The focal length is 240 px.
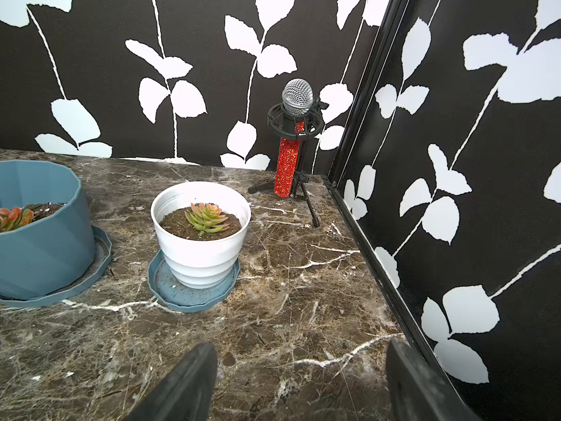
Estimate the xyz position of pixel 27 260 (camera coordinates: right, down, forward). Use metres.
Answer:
(-0.278, 0.051, 0.281)

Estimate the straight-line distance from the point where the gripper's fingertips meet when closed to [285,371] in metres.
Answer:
0.271

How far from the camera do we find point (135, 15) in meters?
0.474

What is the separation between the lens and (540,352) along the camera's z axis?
277 millimetres

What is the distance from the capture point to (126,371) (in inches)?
11.49

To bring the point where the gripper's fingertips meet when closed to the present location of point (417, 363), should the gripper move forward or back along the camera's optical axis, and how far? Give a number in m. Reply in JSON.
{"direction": "back", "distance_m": 0.021}

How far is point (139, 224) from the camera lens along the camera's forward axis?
459mm

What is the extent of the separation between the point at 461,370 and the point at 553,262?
221mm

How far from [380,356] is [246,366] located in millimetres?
207

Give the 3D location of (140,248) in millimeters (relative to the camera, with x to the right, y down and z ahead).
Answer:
(-237, 61, 421)

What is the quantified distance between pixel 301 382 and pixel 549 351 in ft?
1.052

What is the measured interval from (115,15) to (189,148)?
267 mm

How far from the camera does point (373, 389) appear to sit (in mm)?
318

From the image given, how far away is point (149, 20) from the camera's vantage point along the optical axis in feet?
1.579

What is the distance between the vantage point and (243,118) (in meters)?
0.628

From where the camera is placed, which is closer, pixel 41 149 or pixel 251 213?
pixel 251 213

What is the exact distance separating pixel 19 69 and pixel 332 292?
2.334 ft

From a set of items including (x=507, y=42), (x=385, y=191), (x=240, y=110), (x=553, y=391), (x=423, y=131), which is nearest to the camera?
(x=553, y=391)

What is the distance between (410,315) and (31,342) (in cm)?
59.6

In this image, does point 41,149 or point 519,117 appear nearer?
point 519,117

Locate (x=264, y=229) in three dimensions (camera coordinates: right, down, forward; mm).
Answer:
(-32, 39, 511)

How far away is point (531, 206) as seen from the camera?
0.293 meters

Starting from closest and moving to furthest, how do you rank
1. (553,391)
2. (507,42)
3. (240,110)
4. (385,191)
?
(553,391) → (507,42) → (385,191) → (240,110)

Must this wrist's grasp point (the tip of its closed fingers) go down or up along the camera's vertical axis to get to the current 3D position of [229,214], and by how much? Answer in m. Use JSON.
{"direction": "up", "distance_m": 0.046}

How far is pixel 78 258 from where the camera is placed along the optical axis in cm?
33.5

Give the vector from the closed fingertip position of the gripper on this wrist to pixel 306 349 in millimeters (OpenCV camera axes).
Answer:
(31, 139, 250)

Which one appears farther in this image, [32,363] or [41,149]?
[41,149]
